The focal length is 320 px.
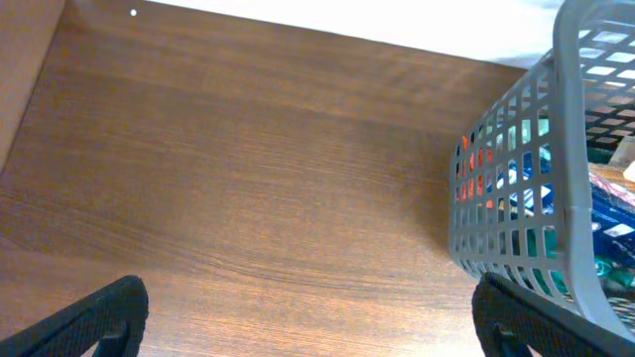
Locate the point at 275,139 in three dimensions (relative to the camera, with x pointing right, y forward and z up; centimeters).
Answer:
(-6.9, 50.3, 6.3)

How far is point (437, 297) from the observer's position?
470 mm

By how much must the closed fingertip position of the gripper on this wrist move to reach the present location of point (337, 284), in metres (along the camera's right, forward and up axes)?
(0.027, 0.368, -0.117)

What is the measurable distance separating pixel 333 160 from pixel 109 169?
336 mm

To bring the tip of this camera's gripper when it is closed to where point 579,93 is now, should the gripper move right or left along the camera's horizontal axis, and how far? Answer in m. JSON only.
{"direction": "right", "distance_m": 0.190}

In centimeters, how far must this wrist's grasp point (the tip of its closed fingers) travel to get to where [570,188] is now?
21.1

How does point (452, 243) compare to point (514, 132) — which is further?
point (452, 243)

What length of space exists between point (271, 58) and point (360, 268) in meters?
0.364

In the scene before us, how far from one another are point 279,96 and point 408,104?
0.695 feet

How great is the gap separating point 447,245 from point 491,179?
6.51 inches

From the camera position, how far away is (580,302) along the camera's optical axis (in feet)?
0.661

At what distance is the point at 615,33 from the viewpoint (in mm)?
293

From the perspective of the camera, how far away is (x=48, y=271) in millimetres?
439

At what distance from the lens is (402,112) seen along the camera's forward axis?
0.528m

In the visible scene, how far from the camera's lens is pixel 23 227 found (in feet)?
1.471

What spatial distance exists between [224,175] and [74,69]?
296mm

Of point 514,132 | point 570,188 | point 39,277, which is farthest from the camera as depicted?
point 39,277

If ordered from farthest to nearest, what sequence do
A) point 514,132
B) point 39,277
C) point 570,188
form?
point 39,277 → point 514,132 → point 570,188

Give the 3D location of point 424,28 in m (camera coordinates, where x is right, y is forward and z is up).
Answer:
(0.165, 0.507, 0.239)

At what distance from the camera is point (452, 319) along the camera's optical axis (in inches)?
18.32

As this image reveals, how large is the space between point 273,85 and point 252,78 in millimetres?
36

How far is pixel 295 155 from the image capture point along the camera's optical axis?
19.69 inches

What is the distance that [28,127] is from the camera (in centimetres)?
47.9

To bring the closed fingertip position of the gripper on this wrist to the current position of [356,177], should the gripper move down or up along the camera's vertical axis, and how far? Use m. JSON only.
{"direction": "up", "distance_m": 0.037}

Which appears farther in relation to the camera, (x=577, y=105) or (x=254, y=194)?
(x=254, y=194)

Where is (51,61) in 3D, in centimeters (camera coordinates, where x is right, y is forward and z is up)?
(-42.4, 50.4, 18.6)

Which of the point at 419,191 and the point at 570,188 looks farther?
the point at 419,191
